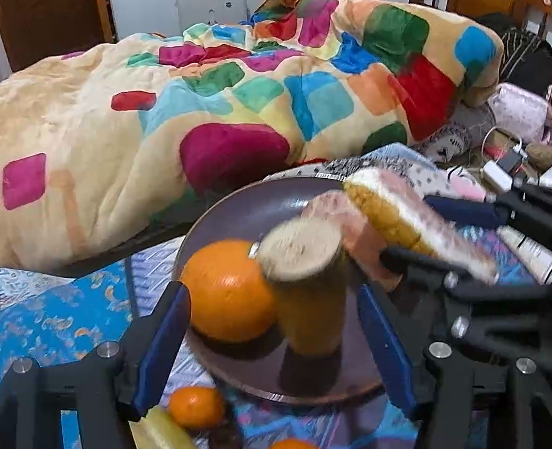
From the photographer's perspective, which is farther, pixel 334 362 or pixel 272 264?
pixel 334 362

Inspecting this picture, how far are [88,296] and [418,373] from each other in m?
0.250

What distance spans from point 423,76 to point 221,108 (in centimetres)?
39.1

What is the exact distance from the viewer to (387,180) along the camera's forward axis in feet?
0.600

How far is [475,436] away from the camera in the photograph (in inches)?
5.61

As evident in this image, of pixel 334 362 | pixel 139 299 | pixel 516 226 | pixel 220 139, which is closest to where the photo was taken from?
pixel 516 226

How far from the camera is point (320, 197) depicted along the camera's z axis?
0.264 meters

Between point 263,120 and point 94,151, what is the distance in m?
0.259

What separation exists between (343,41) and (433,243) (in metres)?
0.658

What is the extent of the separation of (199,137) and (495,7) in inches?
53.21

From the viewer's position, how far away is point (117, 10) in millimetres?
1345

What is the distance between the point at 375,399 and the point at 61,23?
2.670 m

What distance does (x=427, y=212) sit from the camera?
0.165 m

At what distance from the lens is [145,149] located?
0.384 metres

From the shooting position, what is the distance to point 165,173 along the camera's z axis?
14.99 inches

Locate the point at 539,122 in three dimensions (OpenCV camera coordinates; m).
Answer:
(0.751, -0.273, 0.627)

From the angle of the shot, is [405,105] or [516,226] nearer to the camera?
[516,226]

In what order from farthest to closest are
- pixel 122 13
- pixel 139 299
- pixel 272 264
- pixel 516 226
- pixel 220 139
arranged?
pixel 122 13
pixel 220 139
pixel 139 299
pixel 516 226
pixel 272 264

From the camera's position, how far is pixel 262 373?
0.178m

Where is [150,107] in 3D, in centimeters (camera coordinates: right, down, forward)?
(-21.3, -19.6, 48.2)

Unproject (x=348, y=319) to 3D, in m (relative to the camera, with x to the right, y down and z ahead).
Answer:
(0.050, 0.066, 0.209)

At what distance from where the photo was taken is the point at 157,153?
1.246 feet

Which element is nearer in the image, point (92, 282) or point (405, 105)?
point (92, 282)
